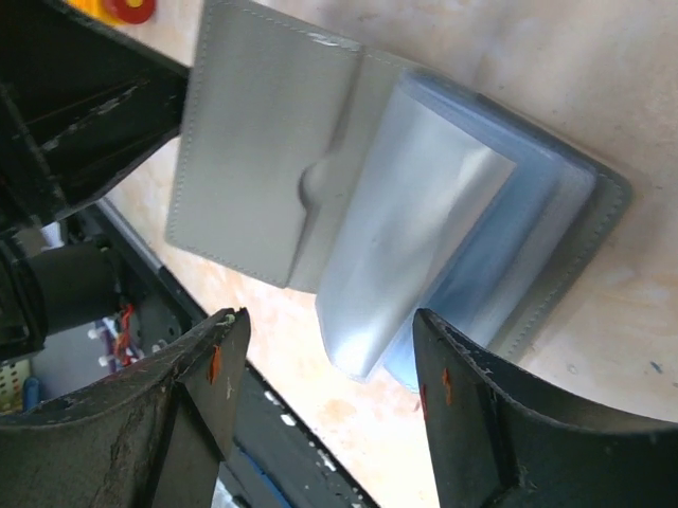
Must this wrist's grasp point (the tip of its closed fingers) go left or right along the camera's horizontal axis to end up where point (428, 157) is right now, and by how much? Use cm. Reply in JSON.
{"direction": "right", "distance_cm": 3.1}

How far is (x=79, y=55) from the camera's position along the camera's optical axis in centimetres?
13.9

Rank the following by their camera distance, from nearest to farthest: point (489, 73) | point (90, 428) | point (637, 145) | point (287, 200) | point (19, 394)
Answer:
point (90, 428) → point (637, 145) → point (489, 73) → point (287, 200) → point (19, 394)

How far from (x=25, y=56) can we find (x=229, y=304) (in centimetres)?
17.8

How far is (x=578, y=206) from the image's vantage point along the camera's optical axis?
12.3cm

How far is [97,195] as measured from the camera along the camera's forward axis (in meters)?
0.153

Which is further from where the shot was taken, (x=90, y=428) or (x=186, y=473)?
(x=186, y=473)

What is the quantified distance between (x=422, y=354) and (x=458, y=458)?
0.042 m

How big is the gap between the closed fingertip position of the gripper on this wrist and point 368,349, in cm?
2.5

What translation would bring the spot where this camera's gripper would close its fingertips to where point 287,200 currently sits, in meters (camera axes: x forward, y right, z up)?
(0.031, -0.016, 0.042)

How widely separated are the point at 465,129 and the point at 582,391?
0.094m

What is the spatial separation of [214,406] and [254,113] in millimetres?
104

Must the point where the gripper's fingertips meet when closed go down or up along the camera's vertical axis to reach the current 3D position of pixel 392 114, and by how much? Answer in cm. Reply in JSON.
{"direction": "up", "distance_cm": 6.8}

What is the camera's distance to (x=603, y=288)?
0.454ft

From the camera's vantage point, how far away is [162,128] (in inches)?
6.76

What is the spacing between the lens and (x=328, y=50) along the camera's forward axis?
15.6 centimetres

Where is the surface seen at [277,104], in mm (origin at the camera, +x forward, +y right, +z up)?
(165, -22, 54)

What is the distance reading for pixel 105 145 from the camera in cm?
15.5

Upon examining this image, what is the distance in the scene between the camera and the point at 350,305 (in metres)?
0.167

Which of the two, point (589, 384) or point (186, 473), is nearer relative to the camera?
point (186, 473)

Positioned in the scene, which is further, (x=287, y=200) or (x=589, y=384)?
(x=287, y=200)

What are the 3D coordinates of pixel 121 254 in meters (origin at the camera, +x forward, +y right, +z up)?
(0.347, -0.166, 0.000)

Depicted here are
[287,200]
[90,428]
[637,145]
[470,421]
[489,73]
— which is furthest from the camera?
[287,200]

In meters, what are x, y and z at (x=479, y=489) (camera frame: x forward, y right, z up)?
(0.085, 0.026, -0.044)

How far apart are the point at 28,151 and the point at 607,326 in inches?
7.00

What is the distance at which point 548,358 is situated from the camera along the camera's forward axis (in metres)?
0.155

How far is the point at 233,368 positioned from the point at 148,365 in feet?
0.150
